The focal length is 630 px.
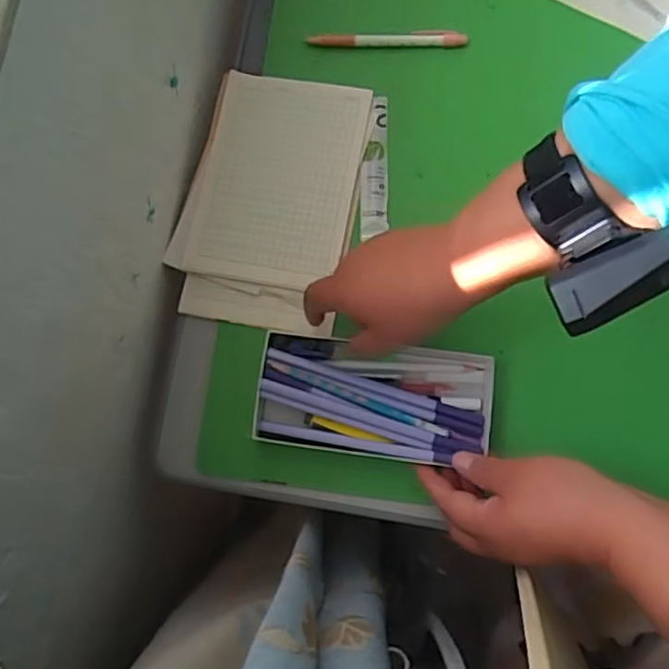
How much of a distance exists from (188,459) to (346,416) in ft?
0.442

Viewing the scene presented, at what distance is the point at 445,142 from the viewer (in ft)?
1.836

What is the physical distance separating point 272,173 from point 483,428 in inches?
11.00

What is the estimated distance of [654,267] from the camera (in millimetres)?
321

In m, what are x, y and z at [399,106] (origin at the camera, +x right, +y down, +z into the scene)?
(0.058, -0.205, 0.568)

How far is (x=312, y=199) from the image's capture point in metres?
0.548

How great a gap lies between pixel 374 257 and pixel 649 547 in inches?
9.61

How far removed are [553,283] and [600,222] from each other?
0.041m

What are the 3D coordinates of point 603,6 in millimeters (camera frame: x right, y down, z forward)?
(252, -307, 592)

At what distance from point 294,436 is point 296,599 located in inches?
5.37

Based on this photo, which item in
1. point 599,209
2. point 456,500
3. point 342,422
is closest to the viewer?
point 599,209

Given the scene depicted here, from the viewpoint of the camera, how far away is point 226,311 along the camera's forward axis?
0.531m

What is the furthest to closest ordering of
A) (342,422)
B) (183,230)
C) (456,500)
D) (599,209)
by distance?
1. (183,230)
2. (342,422)
3. (456,500)
4. (599,209)

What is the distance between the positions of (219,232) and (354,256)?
137 millimetres

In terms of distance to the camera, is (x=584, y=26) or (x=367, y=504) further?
(x=584, y=26)

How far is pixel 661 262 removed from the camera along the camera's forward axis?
31.9cm

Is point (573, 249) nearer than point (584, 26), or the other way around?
point (573, 249)

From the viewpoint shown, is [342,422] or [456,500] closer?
[456,500]

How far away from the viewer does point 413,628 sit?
834 mm

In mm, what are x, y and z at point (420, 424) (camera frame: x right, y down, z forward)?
(66, 69, 487)

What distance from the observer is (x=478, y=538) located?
1.384ft

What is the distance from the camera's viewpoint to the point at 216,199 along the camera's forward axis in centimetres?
54.6

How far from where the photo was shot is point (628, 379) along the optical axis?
61.4cm
